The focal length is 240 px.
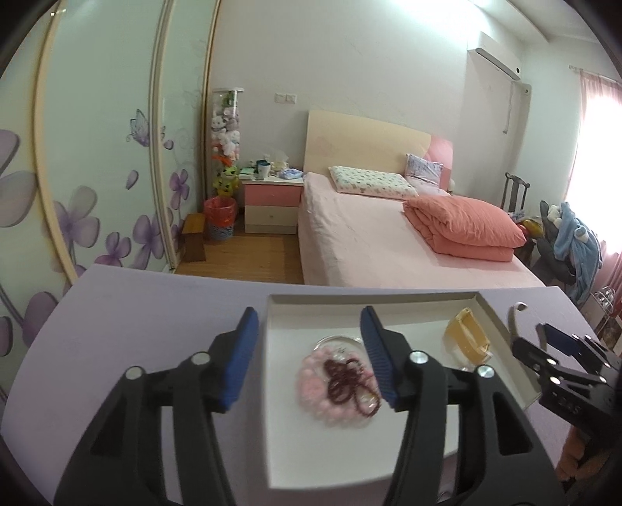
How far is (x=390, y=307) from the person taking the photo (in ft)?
0.968

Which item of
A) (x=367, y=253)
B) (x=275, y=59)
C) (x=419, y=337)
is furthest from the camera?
(x=275, y=59)

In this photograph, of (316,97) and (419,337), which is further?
(316,97)

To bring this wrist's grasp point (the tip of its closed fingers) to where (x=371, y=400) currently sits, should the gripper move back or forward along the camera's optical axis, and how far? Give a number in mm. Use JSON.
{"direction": "forward", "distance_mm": 55}

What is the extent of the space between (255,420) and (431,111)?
2.539m

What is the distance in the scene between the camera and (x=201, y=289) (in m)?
0.304

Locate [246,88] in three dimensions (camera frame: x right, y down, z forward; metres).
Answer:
(-0.528, -1.370, 1.586)

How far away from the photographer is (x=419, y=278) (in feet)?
3.024

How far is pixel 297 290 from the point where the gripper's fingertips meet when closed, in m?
0.175

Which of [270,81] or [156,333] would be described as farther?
[270,81]

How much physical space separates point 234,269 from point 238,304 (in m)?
1.292

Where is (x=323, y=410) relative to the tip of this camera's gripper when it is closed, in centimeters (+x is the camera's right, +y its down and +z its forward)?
(1.2, 10.5, 5.1)

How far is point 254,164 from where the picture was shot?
1928 mm

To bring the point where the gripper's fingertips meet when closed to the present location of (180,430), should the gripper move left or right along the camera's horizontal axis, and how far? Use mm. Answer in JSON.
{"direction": "left", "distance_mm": 34}

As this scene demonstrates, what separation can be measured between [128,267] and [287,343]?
1.069m

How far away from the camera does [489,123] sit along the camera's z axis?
183.4 cm

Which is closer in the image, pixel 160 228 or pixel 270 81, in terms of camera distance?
pixel 160 228

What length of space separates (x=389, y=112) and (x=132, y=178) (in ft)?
6.676

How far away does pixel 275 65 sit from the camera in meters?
1.504

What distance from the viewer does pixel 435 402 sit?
5.3 centimetres

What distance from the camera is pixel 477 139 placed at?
193.8 cm

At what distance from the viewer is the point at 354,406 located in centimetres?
18.2

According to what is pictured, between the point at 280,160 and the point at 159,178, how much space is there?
1026 millimetres

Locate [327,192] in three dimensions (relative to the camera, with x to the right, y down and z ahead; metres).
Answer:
(0.121, -0.433, 1.636)

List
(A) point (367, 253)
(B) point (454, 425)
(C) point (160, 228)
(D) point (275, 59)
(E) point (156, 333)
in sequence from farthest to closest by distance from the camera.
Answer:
(D) point (275, 59), (C) point (160, 228), (A) point (367, 253), (E) point (156, 333), (B) point (454, 425)

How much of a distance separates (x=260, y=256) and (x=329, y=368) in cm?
151.3

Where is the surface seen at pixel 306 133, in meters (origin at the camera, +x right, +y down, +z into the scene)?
(-0.032, -1.028, 1.859)
